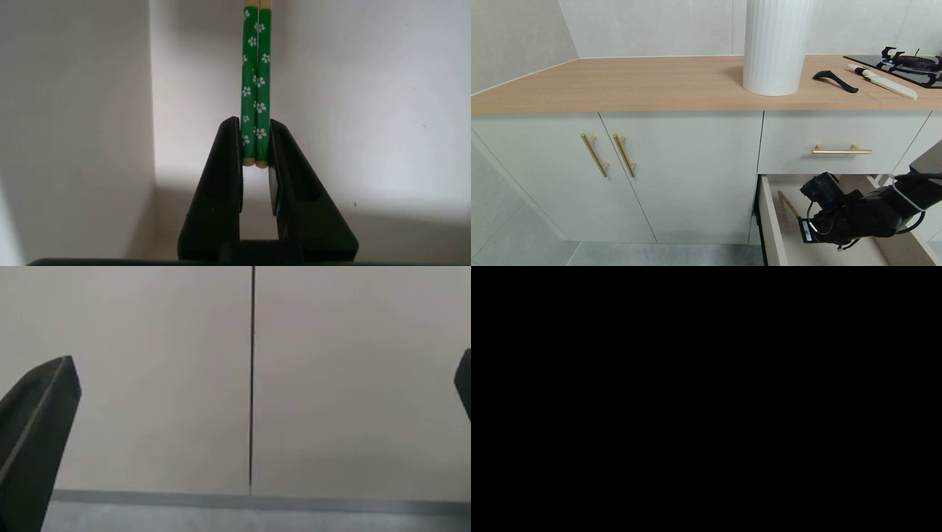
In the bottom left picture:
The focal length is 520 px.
Say whether the closed cabinet doors at pixel 440,292 sits closer to the lens than the spot at pixel 377,448 does.
Answer: yep
Say whether the spot at pixel 179,359 sits closer to the lens than the spot at pixel 115,529 does.
Answer: yep
Say whether the spot at pixel 283,453 sits closer to the lens than the spot at pixel 343,313 does.
Answer: nope
Say whether the spot at pixel 99,446 sits closer to the lens than the spot at pixel 319,340 does.
Answer: nope
What's the distance between the spot at pixel 179,359 and the closed cabinet doors at pixel 440,292? Measure in millimetres. Roughly is fine.
Answer: approximately 251 mm
Please determine how far apart the spot at pixel 283,453 and the spot at pixel 115,529 are. Measure in millimetres. Roughly is fine.
Answer: approximately 300 mm
Measure how far the spot at pixel 319,340 and the spot at pixel 99,446 are from each other. Measure in millimetres. Roughly is fine.
Answer: approximately 289 mm
